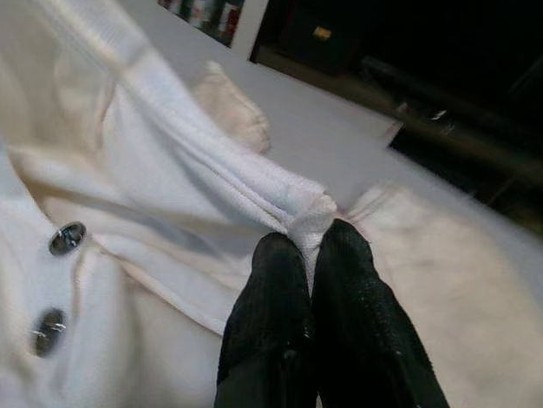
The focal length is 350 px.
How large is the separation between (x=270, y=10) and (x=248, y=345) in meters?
1.204

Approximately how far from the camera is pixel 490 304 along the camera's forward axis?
33.4cm

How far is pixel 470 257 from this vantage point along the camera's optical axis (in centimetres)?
38.1

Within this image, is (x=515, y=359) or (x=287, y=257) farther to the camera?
(x=515, y=359)

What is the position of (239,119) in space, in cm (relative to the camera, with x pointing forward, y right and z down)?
(41.9, -3.8, -10.1)

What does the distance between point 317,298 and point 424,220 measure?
1.211 feet

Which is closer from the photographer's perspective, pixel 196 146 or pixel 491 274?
pixel 196 146

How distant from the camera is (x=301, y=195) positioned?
85 mm

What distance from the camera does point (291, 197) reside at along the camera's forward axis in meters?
0.086

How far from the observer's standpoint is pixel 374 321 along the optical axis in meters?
0.062

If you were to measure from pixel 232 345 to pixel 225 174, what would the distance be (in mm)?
45

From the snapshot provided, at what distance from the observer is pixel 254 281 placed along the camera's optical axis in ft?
0.236

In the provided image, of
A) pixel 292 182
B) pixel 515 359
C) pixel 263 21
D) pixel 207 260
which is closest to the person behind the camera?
pixel 292 182

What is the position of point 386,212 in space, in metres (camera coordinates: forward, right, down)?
(0.394, 0.129, 0.009)

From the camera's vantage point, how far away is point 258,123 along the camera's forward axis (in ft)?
1.462

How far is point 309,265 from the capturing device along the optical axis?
78 mm

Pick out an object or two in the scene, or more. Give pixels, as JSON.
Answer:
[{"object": "metal snaps", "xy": [66, 237]}]
